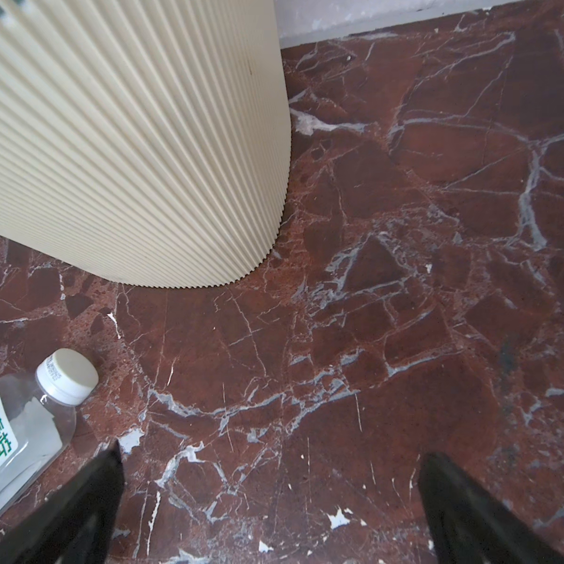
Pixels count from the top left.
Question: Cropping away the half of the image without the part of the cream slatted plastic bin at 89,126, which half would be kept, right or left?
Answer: Left

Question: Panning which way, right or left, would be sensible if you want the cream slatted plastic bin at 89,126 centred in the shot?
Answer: Left

